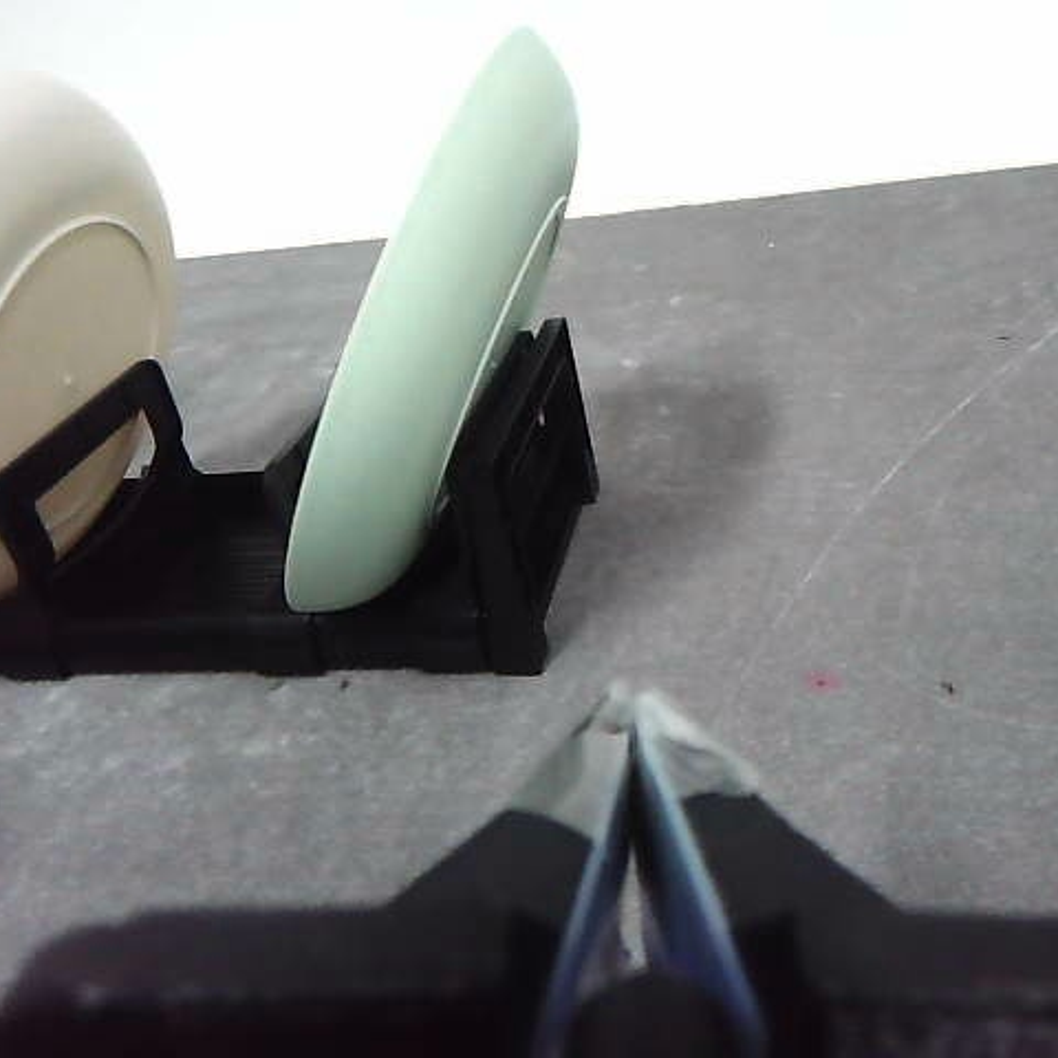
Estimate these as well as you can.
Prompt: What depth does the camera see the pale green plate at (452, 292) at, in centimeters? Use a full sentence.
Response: The pale green plate at (452, 292) sits 24.5cm from the camera.

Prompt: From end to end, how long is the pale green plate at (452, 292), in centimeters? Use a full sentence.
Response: Measured end to end, the pale green plate at (452, 292) is approximately 17.6cm.

